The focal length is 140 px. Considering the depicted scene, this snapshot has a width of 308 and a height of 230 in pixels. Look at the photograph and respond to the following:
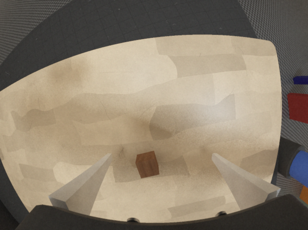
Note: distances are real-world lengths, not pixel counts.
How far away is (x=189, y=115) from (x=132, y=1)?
190mm

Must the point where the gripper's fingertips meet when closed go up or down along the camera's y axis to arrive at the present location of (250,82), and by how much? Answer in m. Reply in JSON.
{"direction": "up", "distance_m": 0.092}

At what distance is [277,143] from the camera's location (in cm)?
20.0

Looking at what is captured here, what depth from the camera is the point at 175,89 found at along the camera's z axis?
0.18 m

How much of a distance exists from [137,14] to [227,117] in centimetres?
20.0

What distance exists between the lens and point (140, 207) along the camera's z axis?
21.0 centimetres

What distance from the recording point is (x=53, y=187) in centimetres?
20.2

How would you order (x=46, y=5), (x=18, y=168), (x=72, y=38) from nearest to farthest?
1. (x=72, y=38)
2. (x=18, y=168)
3. (x=46, y=5)

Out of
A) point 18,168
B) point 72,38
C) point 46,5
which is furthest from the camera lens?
point 46,5

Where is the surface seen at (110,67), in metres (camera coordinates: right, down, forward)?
(-0.058, -0.063, 0.172)

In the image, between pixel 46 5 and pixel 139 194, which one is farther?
pixel 46 5

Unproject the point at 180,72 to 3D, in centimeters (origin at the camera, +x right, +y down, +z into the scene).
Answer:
(3.5, -5.7, 17.5)

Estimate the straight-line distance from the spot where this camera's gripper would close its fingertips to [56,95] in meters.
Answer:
0.18

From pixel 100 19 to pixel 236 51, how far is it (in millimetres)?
211

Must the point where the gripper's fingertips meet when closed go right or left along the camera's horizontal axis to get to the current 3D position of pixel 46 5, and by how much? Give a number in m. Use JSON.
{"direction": "left", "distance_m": 0.993}

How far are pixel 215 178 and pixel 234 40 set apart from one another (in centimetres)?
22.8

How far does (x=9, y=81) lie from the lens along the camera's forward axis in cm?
16.5

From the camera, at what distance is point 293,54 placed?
837 mm

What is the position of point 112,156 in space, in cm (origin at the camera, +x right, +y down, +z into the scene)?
(-6.1, 6.1, 19.2)

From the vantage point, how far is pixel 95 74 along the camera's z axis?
0.17 metres

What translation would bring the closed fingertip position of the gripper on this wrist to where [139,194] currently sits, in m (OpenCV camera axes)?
(-0.032, 0.093, 0.077)

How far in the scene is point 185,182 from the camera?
0.666ft

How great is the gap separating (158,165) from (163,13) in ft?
0.73

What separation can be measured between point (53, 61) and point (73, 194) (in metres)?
0.20

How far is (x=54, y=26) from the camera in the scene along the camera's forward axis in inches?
6.14

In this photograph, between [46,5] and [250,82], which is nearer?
[250,82]

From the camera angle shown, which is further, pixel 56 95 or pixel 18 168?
pixel 18 168
